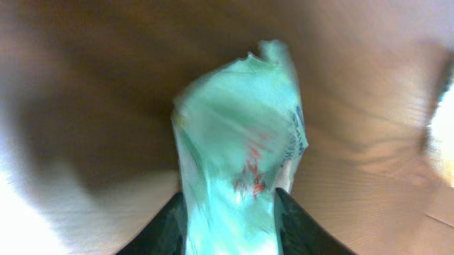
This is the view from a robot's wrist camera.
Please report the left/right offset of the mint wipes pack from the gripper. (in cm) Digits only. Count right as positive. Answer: +0.7
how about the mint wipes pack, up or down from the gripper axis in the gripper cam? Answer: up
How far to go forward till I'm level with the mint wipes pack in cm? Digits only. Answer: 3.6
